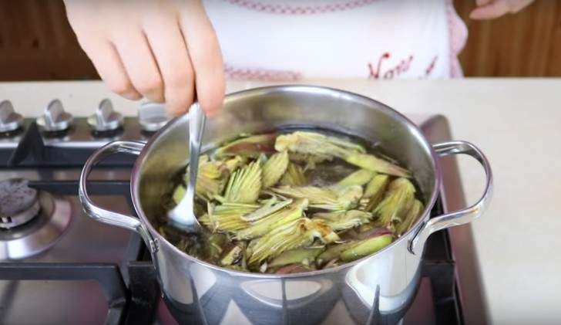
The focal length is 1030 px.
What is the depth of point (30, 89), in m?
1.16
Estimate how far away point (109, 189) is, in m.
0.93
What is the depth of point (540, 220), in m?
0.93
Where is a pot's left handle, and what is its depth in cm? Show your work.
Pixel: (102, 211)
Opposite edges: (102, 147), (152, 252)
Apparent size = sqrt((152 - 102)^2 + (252 - 147)^2) = 116 px
True size: about 8.8 cm
Depth = focal length * true size / apparent size = 1030 * 8.8 / 116 = 78.1 cm
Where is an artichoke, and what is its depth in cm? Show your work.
Pixel: (324, 196)
Opposite edges: (273, 191), (359, 199)
Apparent size = sqrt((359 - 273)^2 + (199 - 191)^2) = 86 px
True size: about 7.3 cm
Depth = focal length * true size / apparent size = 1030 * 7.3 / 86 = 87.4 cm
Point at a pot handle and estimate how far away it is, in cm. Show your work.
Pixel: (465, 211)
Opposite edges: (414, 253), (478, 148)
Apparent size = sqrt((478 - 414)^2 + (253 - 148)^2) = 123 px
True size: about 9.1 cm
Depth = focal length * true size / apparent size = 1030 * 9.1 / 123 = 76.2 cm
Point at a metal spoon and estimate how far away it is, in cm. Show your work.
Pixel: (186, 202)
Opposite edges: (185, 230), (197, 103)
Apparent size = sqrt((197 - 185)^2 + (230 - 103)^2) = 128 px
True size: about 10.4 cm
Depth = focal length * true size / apparent size = 1030 * 10.4 / 128 = 83.7 cm
